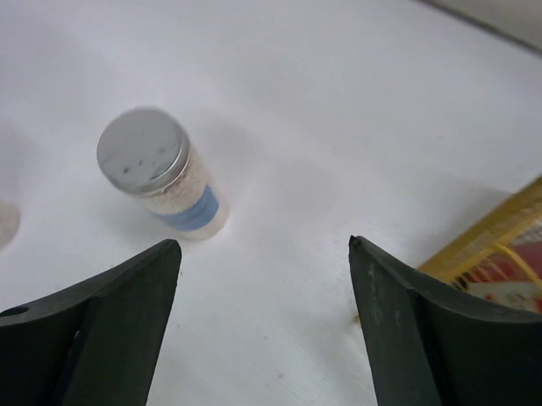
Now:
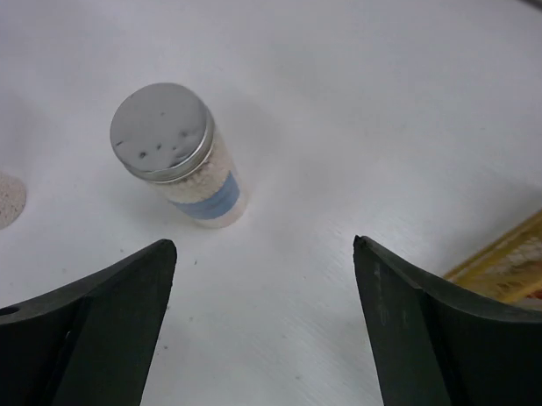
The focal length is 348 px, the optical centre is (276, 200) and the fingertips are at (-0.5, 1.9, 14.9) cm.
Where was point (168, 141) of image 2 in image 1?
[148, 158]
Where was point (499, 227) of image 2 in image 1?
[460, 225]
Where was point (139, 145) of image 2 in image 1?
[122, 161]
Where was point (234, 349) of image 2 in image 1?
[220, 352]
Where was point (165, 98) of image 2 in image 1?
[144, 121]
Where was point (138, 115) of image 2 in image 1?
[121, 136]
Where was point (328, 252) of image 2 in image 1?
[305, 257]
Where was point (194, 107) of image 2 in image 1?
[170, 128]
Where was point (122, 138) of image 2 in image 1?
[108, 157]
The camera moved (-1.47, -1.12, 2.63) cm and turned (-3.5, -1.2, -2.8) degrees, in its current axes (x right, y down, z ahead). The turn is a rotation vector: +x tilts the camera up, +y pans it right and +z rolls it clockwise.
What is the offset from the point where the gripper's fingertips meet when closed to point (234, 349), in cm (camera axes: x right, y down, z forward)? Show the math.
In image 1: (220, 352)
Lens distortion: small
Corrected for the turn = (220, 352) rotated by (3.5, 1.2, 2.8) degrees = (222, 324)
Shift in y = 324 - 349 = -25 px
Pixels from centre = 324 - 200 = 124 px
Depth = (focal length × move down - pixels from centre × move ahead) / shift = (348 × (-1.12) - 124 × 2.63) / (-25) = (-389.76 - 326.12) / (-25) = -715.88 / (-25) = 28.6 cm
Right of the camera = (x - centre x) × depth / focal length = (234 - 276) × 28.6 / 348 = -3.5 cm
Down from the camera = (y - centre y) × depth / focal length = (349 - 200) × 28.6 / 348 = 12.2 cm
From the fingertips = (right, down, depth) - fingertips = (-3.5, 12.2, 28.6) - (-0.5, 1.9, 14.9) = (-3.0, 10.3, 13.7) cm
Between the fingers? no
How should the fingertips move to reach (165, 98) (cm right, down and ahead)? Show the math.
In image 1: (144, 121)
Lens distortion: small
Corrected for the turn = (144, 121) rotated by (3.5, 1.2, 2.8) degrees = (155, 93)
Shift in x = 155 - 165 = -10 px
Pixels from centre = 155 - 276 = -121 px
Depth = (focal length × move right - pixels from centre × move ahead) / shift = (348 × (-1.47) - (-121) × 2.63) / (-10) = (-511.56 - (-318.23)) / (-10) = -193.33 / (-10) = 19.3 cm
Right of the camera = (x - centre x) × depth / focal length = (165 - 276) × 19.3 / 348 = -6.2 cm
Down from the camera = (y - centre y) × depth / focal length = (98 - 200) × 19.3 / 348 = -5.7 cm
From the fingertips = (right, down, depth) - fingertips = (-6.2, -5.7, 19.3) - (-0.5, 1.9, 14.9) = (-5.7, -7.6, 4.4) cm
Between the fingers? no
